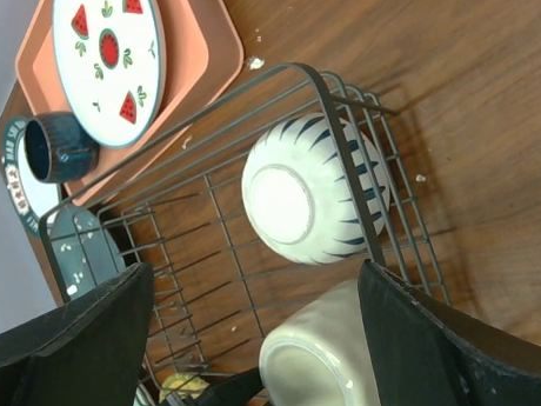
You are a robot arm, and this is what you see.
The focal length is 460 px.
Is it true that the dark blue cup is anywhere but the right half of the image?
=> yes
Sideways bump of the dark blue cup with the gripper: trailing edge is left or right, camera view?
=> right
